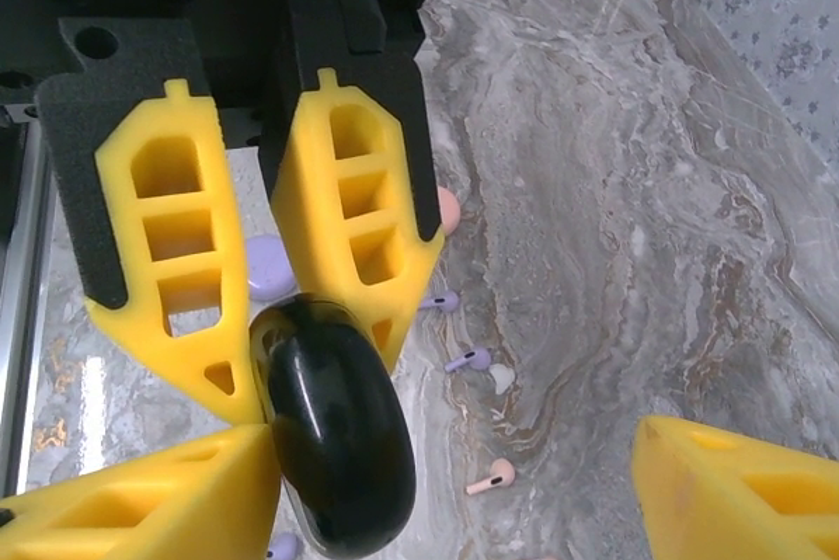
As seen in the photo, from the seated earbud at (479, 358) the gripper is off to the left.
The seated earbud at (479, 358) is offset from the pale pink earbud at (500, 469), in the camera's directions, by 0.01 meters to the left, 0.06 meters up and 0.04 meters forward.
